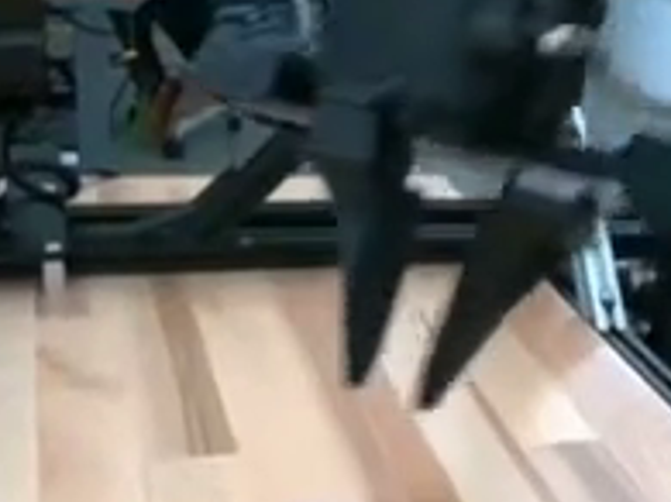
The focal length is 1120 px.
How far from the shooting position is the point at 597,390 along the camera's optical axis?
59.0cm

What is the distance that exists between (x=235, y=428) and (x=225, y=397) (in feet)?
0.103

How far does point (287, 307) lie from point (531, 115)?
35.3 centimetres

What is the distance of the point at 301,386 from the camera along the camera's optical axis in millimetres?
573

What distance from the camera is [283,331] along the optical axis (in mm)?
634

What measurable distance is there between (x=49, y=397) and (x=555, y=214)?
0.310 m

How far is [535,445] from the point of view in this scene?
1.744 ft

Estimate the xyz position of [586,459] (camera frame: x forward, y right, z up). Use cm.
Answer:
(51.9, 12.1, -10.0)

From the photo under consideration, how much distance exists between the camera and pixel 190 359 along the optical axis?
0.596m

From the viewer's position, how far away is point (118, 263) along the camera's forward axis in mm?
698

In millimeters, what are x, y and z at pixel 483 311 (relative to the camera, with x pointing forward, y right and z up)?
(349, 47, -19)

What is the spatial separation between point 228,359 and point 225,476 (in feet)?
0.371

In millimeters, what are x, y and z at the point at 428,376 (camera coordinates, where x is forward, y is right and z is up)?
(356, 30, -41)

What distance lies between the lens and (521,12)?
300 millimetres

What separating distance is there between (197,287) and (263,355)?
0.314 feet

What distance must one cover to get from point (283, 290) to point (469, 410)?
16.9cm

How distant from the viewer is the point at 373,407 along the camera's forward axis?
557 millimetres

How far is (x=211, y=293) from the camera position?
0.679m
